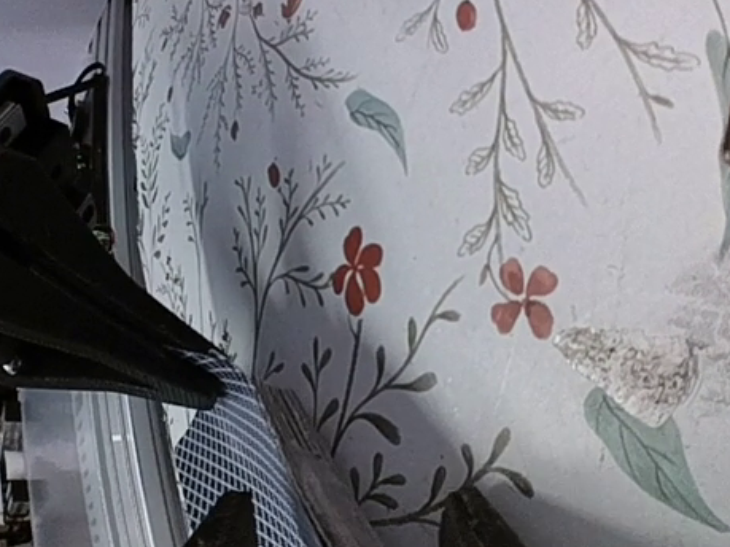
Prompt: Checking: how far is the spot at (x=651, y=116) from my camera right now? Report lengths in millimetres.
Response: 77

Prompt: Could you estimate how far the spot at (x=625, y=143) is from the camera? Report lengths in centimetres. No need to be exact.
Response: 8

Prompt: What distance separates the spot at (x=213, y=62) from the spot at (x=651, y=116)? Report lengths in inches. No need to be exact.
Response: 7

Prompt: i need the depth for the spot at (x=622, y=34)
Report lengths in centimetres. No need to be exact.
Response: 8

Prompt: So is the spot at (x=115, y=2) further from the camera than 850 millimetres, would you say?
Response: no

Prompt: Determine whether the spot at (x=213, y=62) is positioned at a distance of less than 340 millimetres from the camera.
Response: yes

